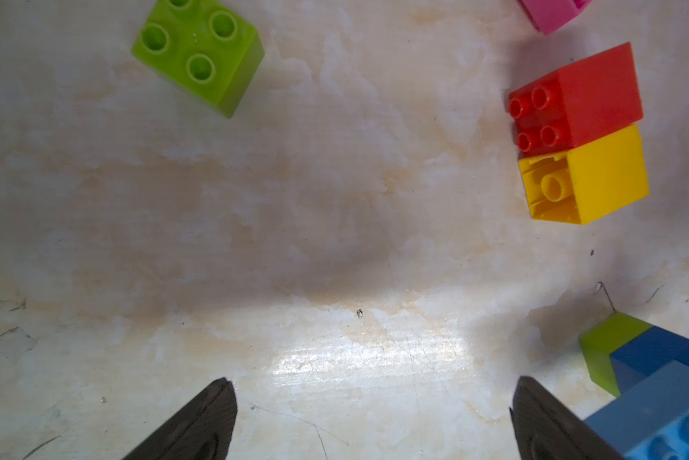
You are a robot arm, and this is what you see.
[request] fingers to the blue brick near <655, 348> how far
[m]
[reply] Estimated at 0.153 m.
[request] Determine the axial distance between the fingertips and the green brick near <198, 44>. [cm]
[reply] About 5.8 cm, forward only.
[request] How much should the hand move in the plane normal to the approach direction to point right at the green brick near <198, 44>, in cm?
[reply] You'd move 6.0 cm left and 9.6 cm up.
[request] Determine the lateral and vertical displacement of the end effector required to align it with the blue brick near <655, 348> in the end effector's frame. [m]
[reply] Go 0.144 m right and 0.028 m down.
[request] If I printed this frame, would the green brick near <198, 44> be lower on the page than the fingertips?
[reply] No.
